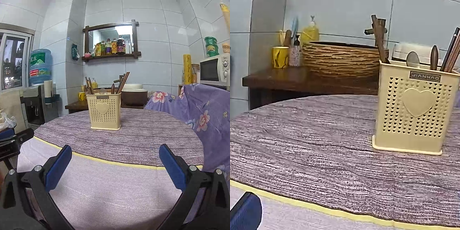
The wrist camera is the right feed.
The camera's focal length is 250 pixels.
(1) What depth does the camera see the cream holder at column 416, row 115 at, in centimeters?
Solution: 42.2
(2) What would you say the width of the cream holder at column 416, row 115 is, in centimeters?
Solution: 13.2
